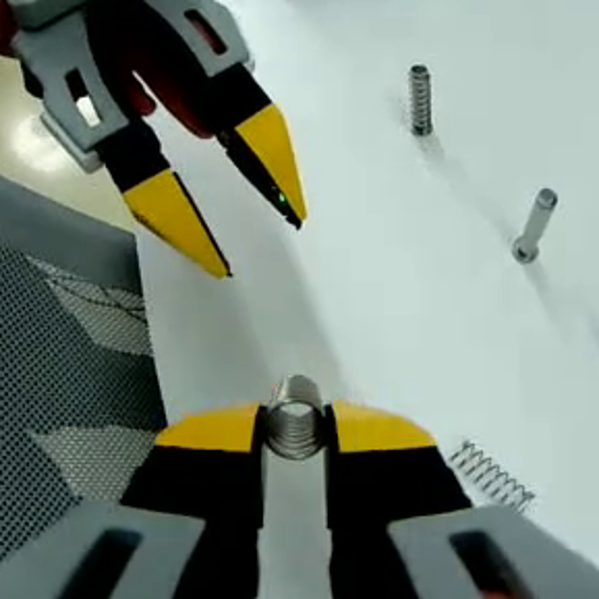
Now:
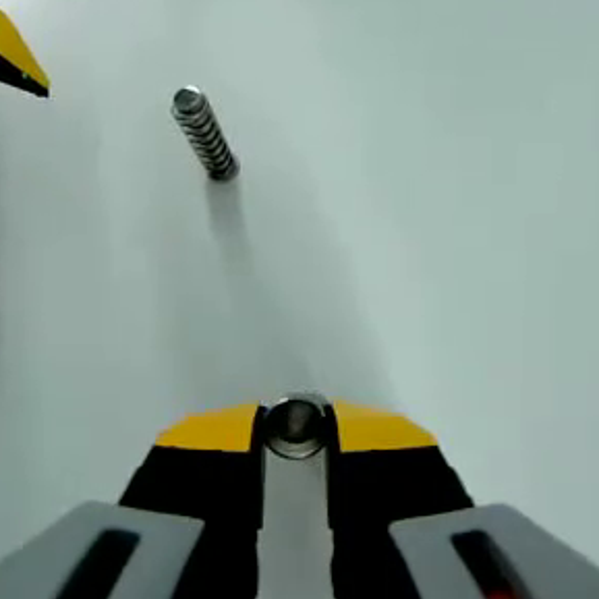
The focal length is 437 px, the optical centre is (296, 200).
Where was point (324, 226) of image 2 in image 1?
[495, 152]
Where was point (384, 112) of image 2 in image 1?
[506, 90]
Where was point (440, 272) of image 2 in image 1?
[568, 167]
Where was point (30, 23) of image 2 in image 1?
hidden
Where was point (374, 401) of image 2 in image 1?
[556, 239]
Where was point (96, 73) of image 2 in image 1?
[290, 86]
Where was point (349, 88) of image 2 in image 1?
[480, 79]
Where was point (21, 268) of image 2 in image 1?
[272, 213]
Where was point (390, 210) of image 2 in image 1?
[529, 139]
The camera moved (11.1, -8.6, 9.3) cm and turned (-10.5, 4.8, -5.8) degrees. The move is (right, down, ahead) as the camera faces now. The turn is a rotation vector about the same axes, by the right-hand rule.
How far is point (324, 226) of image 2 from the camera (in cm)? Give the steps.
Same point in image 1: (495, 152)
Lens distortion: too large to triangulate
Estimated depth ≈ 19.7 cm
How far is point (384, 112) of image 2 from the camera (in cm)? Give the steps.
Same point in image 1: (506, 90)
Lens distortion: too large to triangulate
Estimated depth ≈ 22.0 cm
